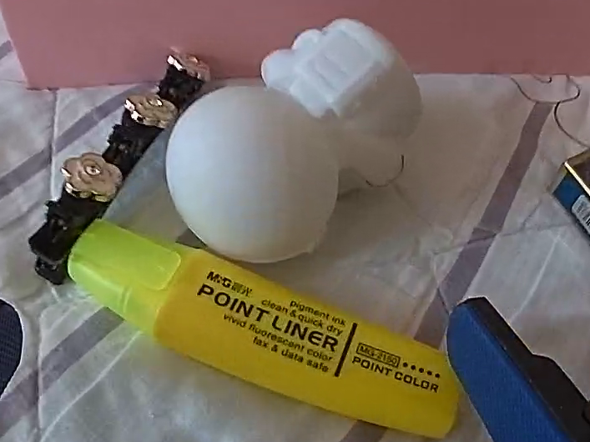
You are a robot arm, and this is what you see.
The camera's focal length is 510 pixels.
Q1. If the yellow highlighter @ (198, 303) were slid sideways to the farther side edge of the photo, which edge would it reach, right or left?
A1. right

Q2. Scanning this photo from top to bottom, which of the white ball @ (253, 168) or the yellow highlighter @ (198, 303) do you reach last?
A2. the yellow highlighter

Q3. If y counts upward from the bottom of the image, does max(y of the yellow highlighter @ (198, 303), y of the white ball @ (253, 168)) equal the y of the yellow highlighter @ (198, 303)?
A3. no

